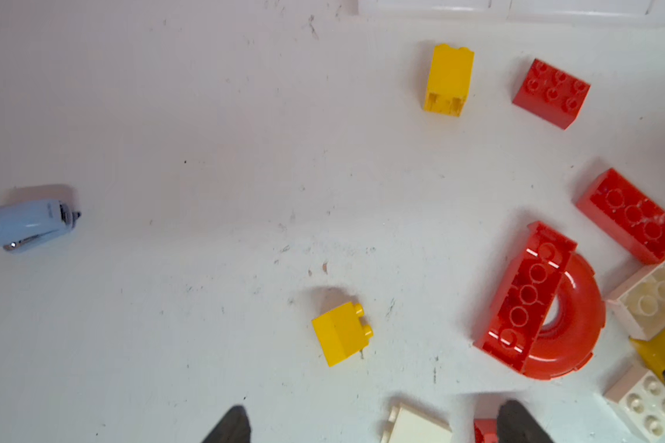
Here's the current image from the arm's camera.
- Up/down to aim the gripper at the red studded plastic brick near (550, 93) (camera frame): up
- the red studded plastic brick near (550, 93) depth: 307 millimeters
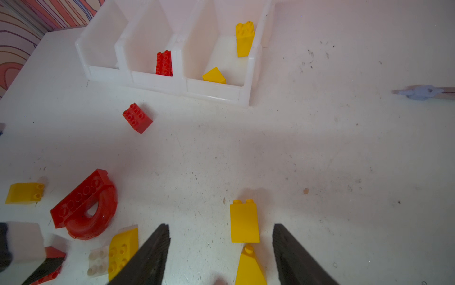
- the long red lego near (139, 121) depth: 294 millimeters
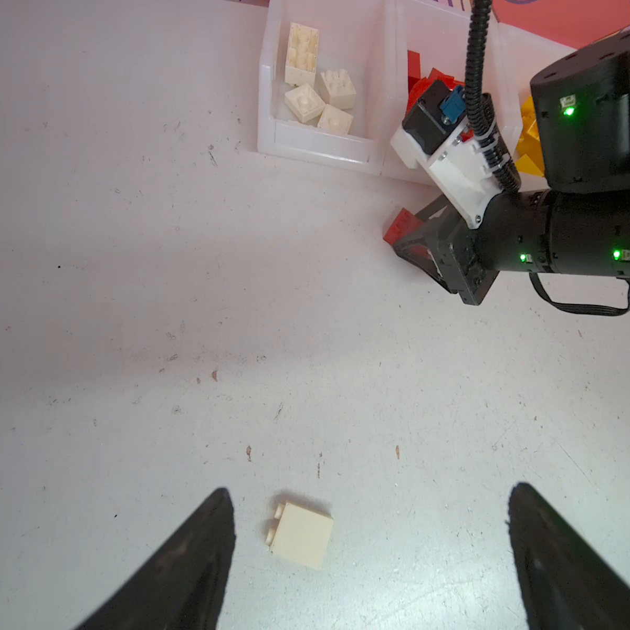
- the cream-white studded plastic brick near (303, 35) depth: 388 millimeters
